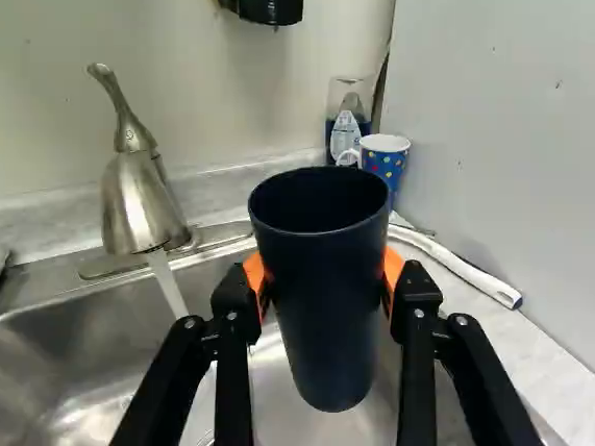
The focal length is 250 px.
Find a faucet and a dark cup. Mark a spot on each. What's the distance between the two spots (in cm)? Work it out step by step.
Faucet: pixel (143, 219), depth ≈ 17.7 cm
Dark cup: pixel (319, 219), depth ≈ 18.7 cm
Offset in the image plane ≈ 12.6 cm
Depth offset = 18.7 - 17.7 = 1.0 cm
Total distance = √(offset in the image plane² + depth offset²) = √(12.6² + 1.0²) = 12.6 cm
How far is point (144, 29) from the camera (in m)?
0.350
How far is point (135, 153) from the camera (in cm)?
22.2
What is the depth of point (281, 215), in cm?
17.5
